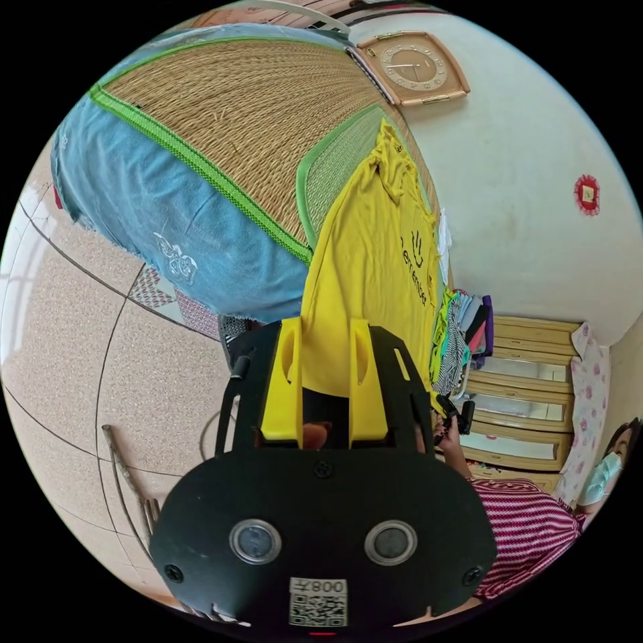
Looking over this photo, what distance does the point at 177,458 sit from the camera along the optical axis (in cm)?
62.9

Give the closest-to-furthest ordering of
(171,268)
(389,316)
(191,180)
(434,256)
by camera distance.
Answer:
(191,180), (171,268), (389,316), (434,256)

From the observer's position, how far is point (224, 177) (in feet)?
0.447

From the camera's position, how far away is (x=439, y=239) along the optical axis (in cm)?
101.6

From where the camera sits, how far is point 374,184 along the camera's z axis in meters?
0.354

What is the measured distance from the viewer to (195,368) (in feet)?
2.359

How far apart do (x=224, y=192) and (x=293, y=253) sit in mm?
105

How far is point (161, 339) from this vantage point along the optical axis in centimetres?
59.7

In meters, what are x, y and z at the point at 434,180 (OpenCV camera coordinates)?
(0.745, -0.997, 0.916)

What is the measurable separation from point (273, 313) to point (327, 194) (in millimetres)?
278

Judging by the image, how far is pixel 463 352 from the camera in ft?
3.854

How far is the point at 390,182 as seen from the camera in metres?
0.423

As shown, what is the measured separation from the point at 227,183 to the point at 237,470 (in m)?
0.222

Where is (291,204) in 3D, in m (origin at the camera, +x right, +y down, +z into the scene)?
(-0.042, -0.155, 0.208)

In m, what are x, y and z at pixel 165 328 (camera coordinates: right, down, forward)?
(-0.656, 0.006, 0.606)

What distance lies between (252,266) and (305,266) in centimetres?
7.1

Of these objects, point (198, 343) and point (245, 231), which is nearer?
point (245, 231)

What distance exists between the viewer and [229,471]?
44 millimetres

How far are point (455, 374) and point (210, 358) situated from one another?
1554 mm

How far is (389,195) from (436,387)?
3.784 ft

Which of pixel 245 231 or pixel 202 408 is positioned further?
pixel 202 408

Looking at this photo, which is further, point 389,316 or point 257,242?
point 389,316

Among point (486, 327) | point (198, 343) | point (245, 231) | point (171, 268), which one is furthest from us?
point (486, 327)
